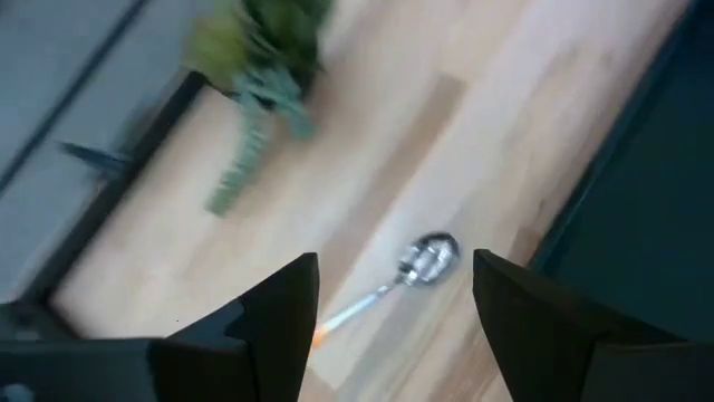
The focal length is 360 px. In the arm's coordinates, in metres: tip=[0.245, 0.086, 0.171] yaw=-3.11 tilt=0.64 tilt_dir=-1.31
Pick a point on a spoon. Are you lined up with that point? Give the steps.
Spoon: at (415, 268)
Going straight down, the gripper lands at: (414, 291)
Offset right in the image ~ 0.002 m
Offset up in the image ~ 0.017 m
Image right, in the arm's axes = (cos(yaw), sin(yaw)) = (cos(-3.11), sin(-3.11)) = (-1.000, -0.032)
Image up, in the arm's axes = (-sin(yaw), cos(yaw)) = (0.032, -1.000)
Move = offset right * image right + offset up * image up = 0.002 * (-1.000, -0.032) + 0.017 * (0.032, -1.000) = (-0.001, -0.017) m
Target = tip + move = (0.245, 0.086) + (-0.001, -0.017) = (0.244, 0.069) m
Length of the move = sqrt((-0.001)**2 + (-0.017)**2) = 0.017 m
Lined up (within 0.02 m)? 0.017 < 0.02, so yes
